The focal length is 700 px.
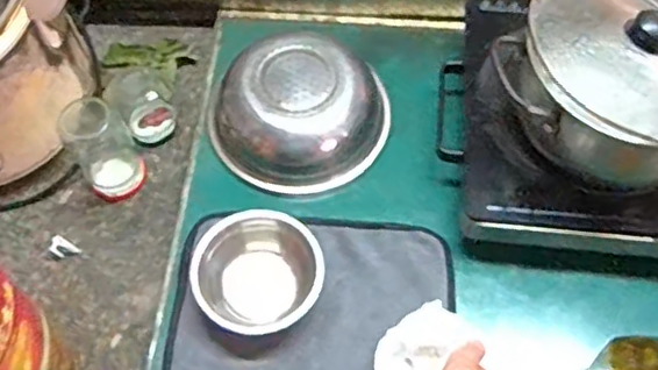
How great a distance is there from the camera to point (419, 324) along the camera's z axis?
2.296 ft

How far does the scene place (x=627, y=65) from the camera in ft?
2.069

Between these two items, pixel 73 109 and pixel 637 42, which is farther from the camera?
pixel 73 109

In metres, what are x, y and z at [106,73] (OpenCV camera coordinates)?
(-0.294, -0.147, 0.924)

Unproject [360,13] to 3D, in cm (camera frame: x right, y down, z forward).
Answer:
(4.4, -23.5, 96.1)

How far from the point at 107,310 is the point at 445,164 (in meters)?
0.417

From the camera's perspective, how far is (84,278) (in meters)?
0.788

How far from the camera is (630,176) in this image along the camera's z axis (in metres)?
0.700

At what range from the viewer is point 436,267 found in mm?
751

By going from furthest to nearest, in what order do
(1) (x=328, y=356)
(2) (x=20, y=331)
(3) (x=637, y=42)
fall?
(1) (x=328, y=356) > (3) (x=637, y=42) > (2) (x=20, y=331)

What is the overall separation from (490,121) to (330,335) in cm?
29.4

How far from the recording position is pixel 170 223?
0.821 m

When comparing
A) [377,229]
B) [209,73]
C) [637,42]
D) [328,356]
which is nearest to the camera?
[637,42]

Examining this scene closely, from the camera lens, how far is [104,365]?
2.428 feet

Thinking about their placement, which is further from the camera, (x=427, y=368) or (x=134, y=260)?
(x=134, y=260)

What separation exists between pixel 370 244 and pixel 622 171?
0.273 meters

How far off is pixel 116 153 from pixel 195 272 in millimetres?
215

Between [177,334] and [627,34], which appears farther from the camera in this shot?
[177,334]

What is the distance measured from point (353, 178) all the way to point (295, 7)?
11.02 inches

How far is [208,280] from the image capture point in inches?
28.92

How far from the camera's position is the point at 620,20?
65.3cm

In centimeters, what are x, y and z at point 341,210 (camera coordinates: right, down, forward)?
(1.4, 2.9, 81.1)

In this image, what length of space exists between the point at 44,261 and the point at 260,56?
1.130 ft
